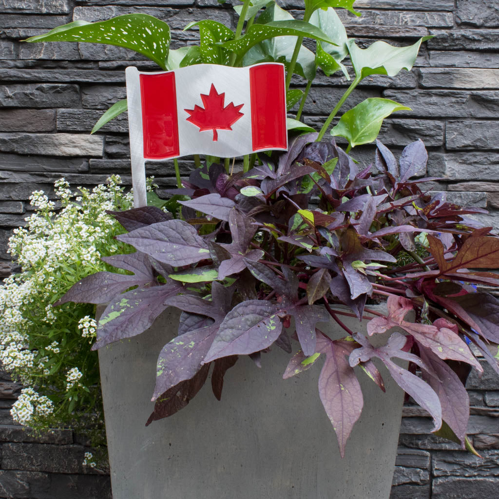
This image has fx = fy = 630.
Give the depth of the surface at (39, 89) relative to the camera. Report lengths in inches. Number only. 34.4
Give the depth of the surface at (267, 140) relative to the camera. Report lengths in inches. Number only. 25.7
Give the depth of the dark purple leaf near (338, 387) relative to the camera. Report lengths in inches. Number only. 20.0
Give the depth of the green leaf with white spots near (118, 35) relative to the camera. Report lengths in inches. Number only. 25.9
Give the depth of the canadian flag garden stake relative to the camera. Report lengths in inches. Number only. 25.3
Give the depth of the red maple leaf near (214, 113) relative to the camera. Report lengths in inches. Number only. 25.3
